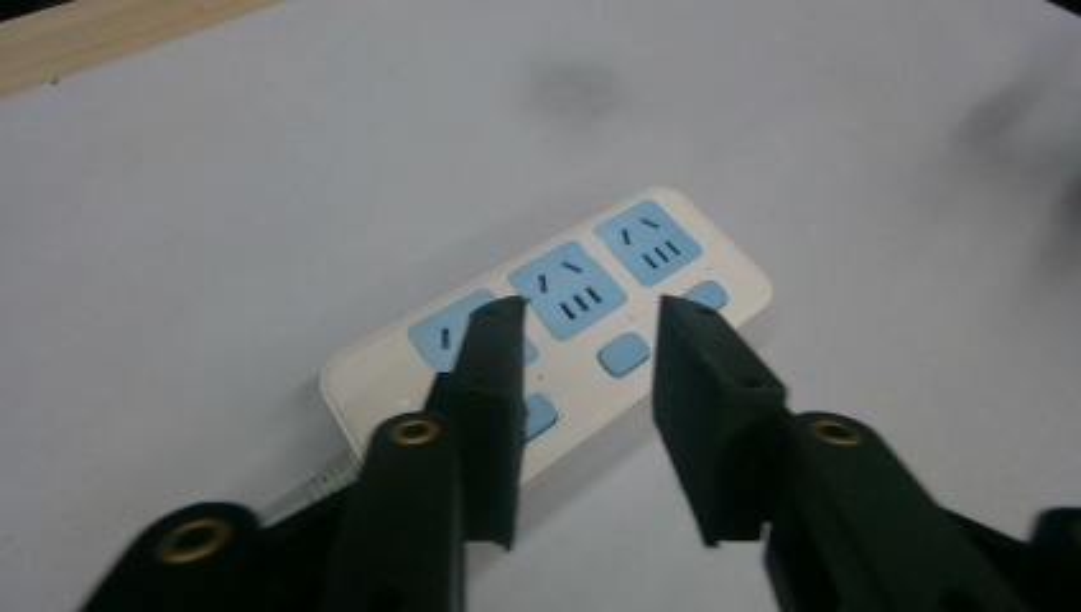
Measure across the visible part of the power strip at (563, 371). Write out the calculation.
Real size: about 7.1 cm
Edges: (506, 263), (595, 432)
Apparent size = sqrt((595 - 506)^2 + (432 - 263)^2) = 191 px
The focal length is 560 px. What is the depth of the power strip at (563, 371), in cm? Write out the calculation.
Distance = focal length * real size / apparent size = 560 * 7.1 / 191 = 20.8 cm
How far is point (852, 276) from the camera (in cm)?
26.7
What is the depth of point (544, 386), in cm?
18.8
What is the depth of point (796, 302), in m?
0.256
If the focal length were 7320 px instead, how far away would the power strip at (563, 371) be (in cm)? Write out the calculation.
Distance = focal length * real size / apparent size = 7320 * 7.1 / 191 = 272.1 cm
